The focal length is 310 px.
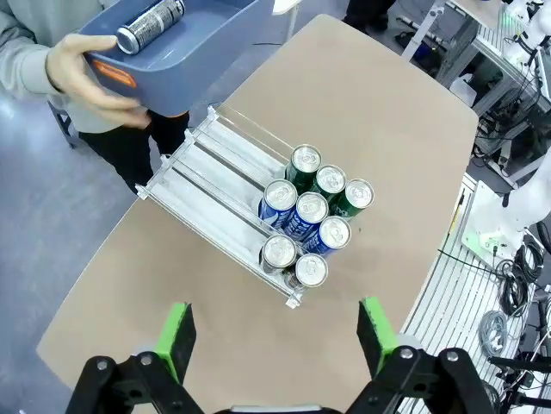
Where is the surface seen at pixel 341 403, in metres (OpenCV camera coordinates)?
(0.126, 0.381, 0.518)

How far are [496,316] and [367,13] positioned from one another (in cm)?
208.8

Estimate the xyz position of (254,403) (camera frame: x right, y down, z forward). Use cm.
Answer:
(-4.2, 36.2, 50.0)

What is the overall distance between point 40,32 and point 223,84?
4.990 feet

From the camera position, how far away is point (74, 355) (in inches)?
18.60

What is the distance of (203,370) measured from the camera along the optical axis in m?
0.508

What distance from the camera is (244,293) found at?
0.563 meters

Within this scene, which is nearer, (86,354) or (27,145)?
(86,354)

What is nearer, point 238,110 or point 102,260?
point 102,260

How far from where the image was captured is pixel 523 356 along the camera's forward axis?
0.702 meters

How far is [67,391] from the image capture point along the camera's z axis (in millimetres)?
1100

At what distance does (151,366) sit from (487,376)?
1.011 meters

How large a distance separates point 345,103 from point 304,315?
0.505 metres

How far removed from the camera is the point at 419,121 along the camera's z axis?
74.8 cm

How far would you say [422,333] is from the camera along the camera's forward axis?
71.1 centimetres

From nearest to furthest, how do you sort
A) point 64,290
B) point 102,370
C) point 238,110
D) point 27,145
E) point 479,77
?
point 102,370 → point 238,110 → point 64,290 → point 27,145 → point 479,77

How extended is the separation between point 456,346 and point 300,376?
0.501 metres

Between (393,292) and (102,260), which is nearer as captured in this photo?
(102,260)

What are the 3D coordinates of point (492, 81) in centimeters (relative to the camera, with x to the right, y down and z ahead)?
(158.7, -93.5, 174.9)

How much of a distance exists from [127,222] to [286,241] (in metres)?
0.327

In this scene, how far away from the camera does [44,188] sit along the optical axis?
4.620ft

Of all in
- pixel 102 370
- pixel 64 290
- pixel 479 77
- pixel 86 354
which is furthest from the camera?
pixel 479 77

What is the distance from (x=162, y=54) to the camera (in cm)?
41.7
